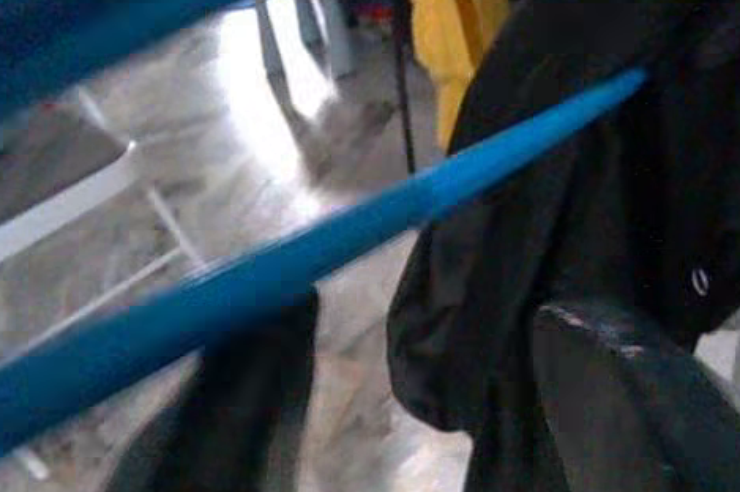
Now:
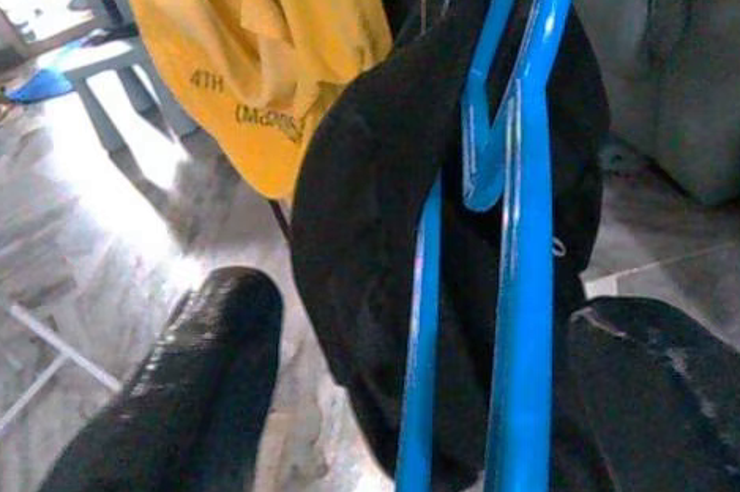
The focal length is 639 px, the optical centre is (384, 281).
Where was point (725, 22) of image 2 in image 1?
out of view
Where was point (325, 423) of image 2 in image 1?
hidden
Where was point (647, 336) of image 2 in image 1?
on the gripper
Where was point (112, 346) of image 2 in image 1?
[223, 253]
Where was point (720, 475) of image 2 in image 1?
on the gripper
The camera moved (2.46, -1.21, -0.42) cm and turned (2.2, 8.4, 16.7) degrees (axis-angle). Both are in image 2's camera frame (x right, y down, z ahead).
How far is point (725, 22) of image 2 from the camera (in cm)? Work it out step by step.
Match in image 1: out of view, so can't triangulate
Estimated depth ≈ 84.6 cm
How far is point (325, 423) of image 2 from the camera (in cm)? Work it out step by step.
Match in image 1: hidden, so can't triangulate
Estimated depth ≈ 105.8 cm
